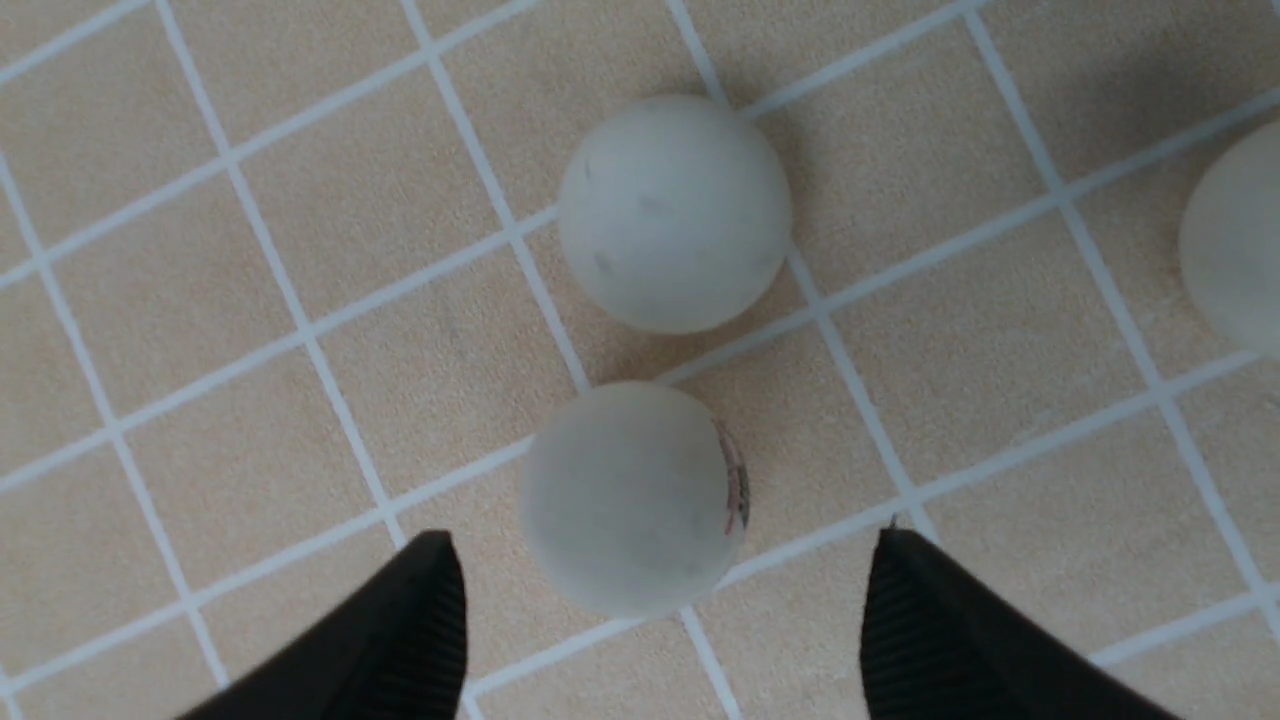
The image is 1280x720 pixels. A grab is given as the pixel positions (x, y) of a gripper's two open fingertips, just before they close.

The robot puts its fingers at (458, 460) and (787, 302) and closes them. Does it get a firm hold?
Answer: No

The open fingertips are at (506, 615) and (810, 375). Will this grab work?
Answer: Yes

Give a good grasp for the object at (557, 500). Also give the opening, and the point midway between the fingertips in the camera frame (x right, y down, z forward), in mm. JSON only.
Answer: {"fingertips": [[482, 558], [816, 410]], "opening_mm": 68, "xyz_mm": [0, 21, 165]}

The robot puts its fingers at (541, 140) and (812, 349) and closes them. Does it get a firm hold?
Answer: Yes

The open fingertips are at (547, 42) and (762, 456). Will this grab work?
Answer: No

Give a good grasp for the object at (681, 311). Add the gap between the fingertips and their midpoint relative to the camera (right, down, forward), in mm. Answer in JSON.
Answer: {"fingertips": [[539, 313], [831, 145]], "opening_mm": 61, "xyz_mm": [7, -26, 164]}

